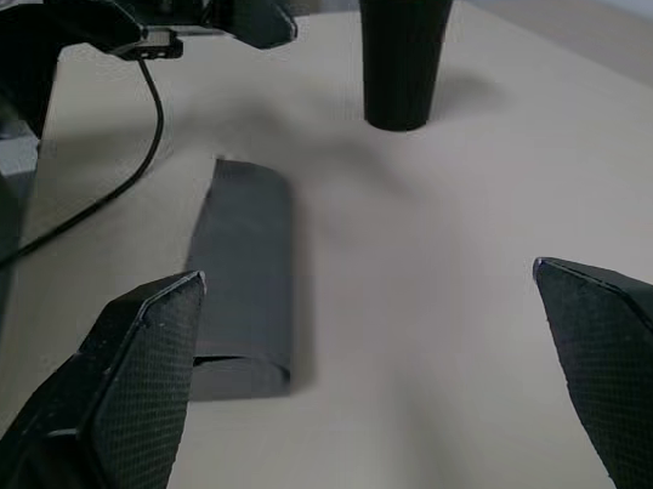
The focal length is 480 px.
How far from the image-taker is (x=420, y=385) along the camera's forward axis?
9.03 inches

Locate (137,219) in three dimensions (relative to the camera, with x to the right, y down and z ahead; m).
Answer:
(-0.135, -0.018, 0.340)

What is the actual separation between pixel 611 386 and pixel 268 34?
252 mm

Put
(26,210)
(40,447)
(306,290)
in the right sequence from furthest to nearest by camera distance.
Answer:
(26,210) > (306,290) > (40,447)

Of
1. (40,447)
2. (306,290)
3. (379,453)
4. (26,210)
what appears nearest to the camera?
(40,447)

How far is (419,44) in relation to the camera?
14.51 inches

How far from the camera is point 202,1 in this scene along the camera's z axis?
272 mm

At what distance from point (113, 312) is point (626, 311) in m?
0.08

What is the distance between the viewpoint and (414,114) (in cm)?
41.6

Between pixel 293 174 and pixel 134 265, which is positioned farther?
pixel 293 174

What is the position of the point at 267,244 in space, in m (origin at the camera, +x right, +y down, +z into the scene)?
(-0.036, 0.000, 0.291)

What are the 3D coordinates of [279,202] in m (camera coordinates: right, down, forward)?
(-0.032, -0.029, 0.329)

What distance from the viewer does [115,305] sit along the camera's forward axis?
7.6 cm

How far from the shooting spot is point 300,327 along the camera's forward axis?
261 mm

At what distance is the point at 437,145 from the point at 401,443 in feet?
0.89

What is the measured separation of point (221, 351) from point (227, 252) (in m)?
0.07

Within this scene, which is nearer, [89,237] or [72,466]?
[72,466]

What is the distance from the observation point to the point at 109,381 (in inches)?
2.42

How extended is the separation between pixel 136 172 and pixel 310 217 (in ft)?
0.50

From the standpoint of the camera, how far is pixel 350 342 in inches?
9.90

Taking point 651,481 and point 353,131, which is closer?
point 651,481

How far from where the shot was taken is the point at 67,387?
0.198 feet

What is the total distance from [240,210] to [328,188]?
80 millimetres
